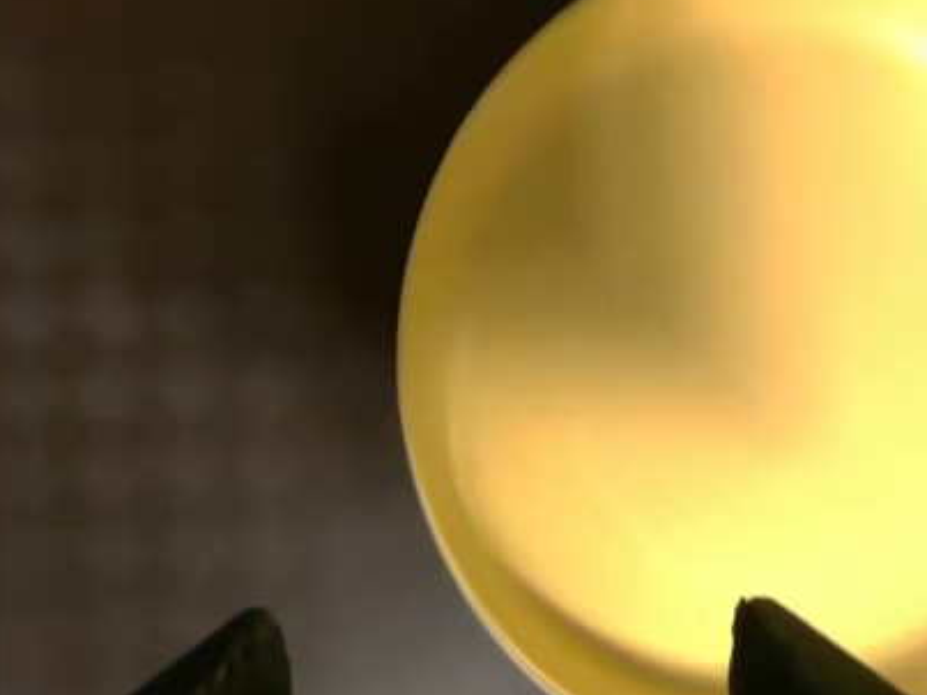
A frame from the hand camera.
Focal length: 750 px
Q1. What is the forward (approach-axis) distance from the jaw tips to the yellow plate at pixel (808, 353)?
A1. 0.096 meters

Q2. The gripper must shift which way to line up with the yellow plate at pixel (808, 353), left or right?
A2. right

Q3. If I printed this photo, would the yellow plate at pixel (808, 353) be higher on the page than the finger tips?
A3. yes

